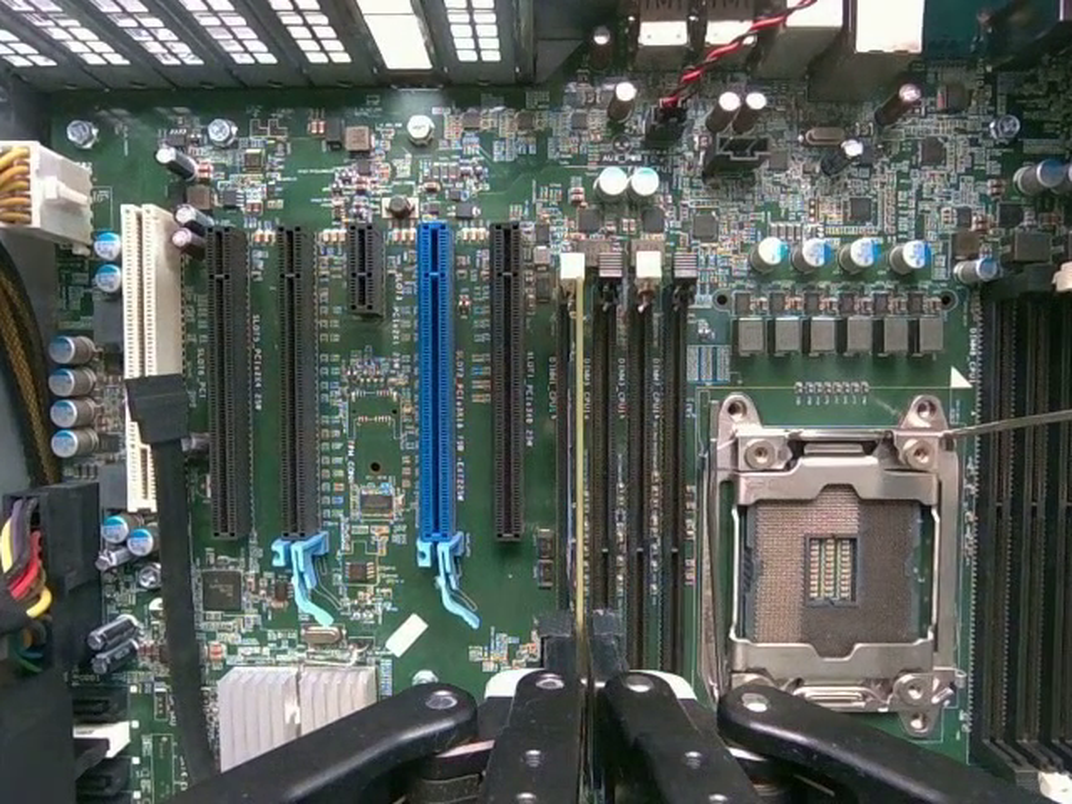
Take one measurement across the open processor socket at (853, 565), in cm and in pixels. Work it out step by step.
Actual span ≈ 7.5 cm
Opposite edges: (706, 564), (957, 566)
Span in pixels = √((957 - 706)² + (566 - 564)²) = 251 px
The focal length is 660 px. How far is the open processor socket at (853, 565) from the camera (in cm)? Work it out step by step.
Distance from the camera = focal length · actual span / span in pixels = 660 · 7.5 / 251 = 19.7 cm
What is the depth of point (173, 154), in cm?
18.2
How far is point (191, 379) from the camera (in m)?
0.195
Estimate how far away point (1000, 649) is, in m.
0.193
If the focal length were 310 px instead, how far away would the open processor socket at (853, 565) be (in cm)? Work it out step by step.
Distance from the camera = focal length · actual span / span in pixels = 310 · 7.5 / 251 = 9.3 cm
